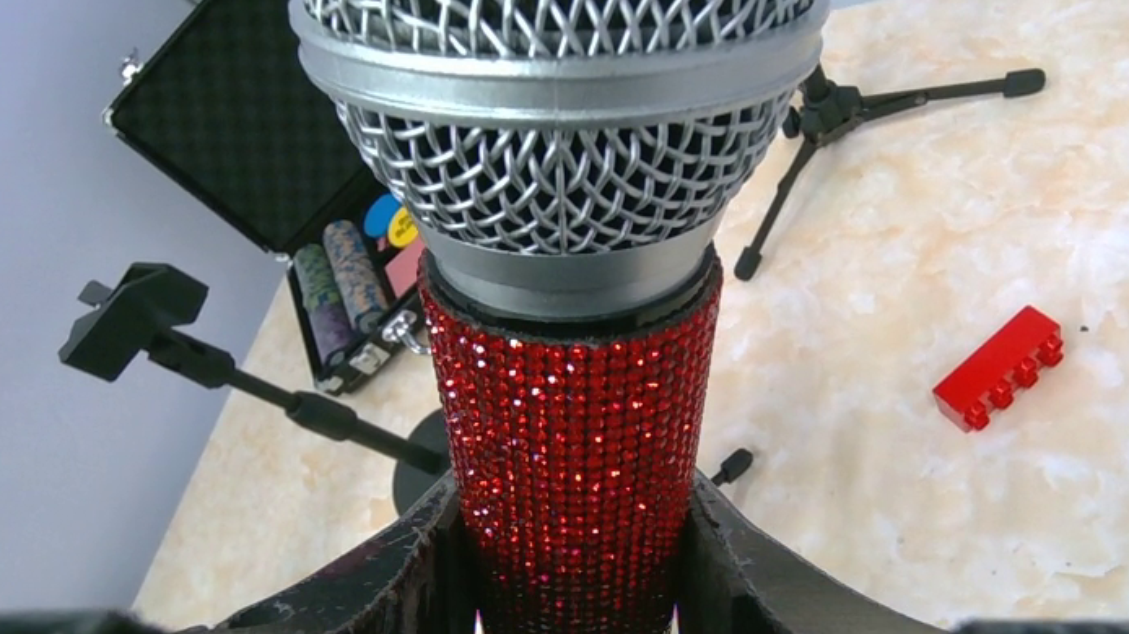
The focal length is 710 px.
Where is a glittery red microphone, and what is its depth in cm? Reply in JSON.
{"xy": [558, 112], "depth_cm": 5.7}
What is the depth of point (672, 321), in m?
0.079
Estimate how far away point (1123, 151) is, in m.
0.388
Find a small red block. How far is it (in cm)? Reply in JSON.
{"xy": [1024, 348], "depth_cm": 34.5}
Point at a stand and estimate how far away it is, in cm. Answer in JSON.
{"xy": [836, 109], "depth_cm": 46.0}
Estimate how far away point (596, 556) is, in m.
0.097
